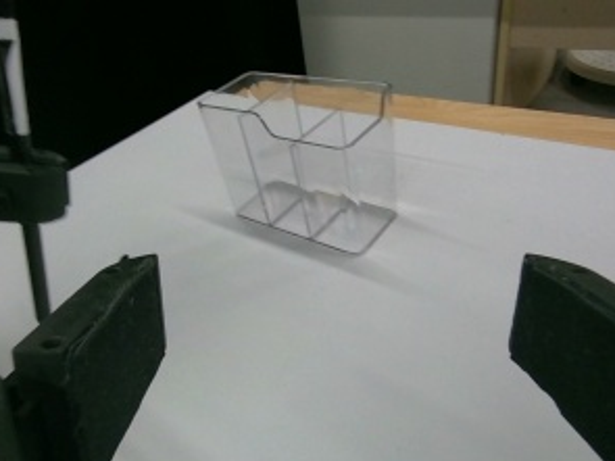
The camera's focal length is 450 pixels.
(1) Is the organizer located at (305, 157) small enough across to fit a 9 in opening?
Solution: yep
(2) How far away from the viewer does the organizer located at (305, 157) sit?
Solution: 11.3 in
